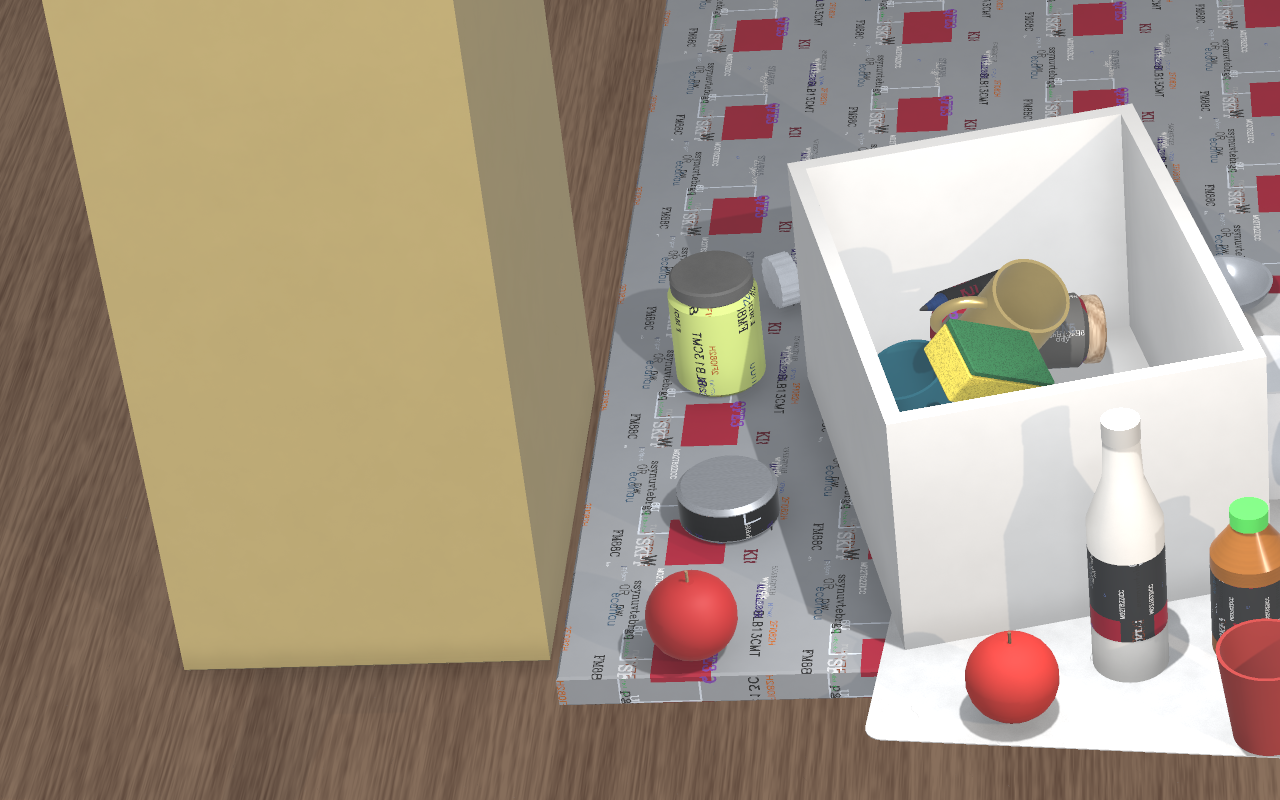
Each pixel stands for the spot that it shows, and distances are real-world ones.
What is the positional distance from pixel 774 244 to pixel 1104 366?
1.229 ft

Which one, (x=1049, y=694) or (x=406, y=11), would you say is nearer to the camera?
(x=1049, y=694)

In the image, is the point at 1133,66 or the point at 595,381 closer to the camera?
the point at 1133,66

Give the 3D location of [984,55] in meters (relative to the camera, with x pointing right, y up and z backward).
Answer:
(0.338, 0.338, -3.997)

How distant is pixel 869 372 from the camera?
317.8cm

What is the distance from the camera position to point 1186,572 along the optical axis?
3244 millimetres

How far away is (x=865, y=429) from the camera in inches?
127.69

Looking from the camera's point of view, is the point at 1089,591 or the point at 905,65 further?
the point at 905,65

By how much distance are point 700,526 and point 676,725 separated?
1.14 metres

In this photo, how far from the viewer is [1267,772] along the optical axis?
14.185ft

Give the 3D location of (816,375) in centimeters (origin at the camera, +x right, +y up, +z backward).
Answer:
(15.2, 2.1, -350.4)

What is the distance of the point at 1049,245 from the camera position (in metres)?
3.52

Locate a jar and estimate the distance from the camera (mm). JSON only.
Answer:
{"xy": [716, 324], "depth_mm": 3510}

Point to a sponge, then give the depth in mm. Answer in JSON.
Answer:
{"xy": [985, 360], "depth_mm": 3198}

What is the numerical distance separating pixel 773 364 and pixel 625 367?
132mm

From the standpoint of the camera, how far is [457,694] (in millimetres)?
4575

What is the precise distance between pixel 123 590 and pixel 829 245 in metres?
1.69

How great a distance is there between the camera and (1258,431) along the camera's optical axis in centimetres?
317.8

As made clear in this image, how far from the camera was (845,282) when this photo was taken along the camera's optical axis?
3286 millimetres
